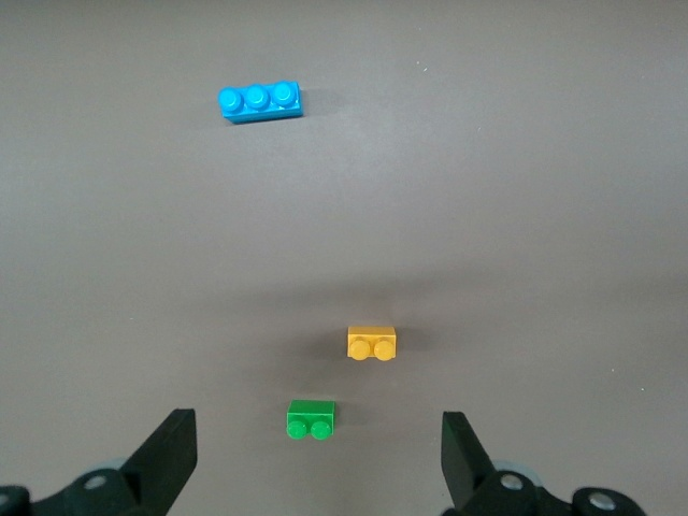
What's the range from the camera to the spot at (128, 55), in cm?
51.8 centimeters
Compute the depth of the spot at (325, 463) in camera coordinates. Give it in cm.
61.2 centimeters
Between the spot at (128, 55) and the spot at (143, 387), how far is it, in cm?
44.7 centimeters
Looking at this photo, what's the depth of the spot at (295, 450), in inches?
24.0 inches
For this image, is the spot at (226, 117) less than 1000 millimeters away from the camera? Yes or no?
yes
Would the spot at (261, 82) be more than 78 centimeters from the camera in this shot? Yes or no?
no
